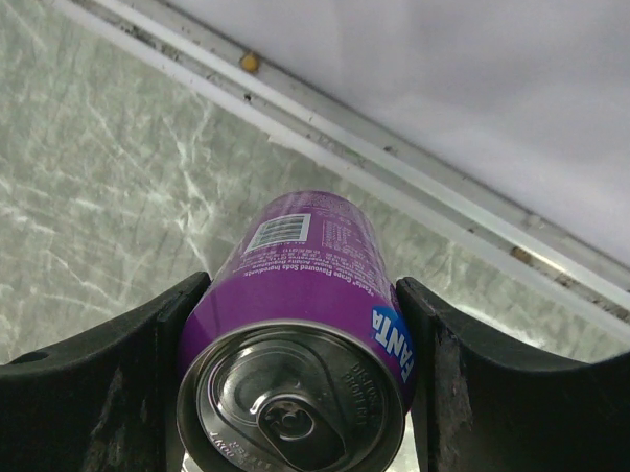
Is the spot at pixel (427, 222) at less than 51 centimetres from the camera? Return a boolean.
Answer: true
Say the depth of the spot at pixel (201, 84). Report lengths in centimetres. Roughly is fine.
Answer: Roughly 29 centimetres from the viewpoint.
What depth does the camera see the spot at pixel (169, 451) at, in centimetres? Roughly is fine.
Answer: The spot at pixel (169, 451) sits about 10 centimetres away.
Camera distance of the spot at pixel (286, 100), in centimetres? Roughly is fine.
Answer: Its depth is about 29 centimetres.
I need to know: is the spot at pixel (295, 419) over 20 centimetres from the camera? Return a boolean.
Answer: false
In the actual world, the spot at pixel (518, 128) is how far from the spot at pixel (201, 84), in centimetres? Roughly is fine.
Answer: My estimate is 22 centimetres.
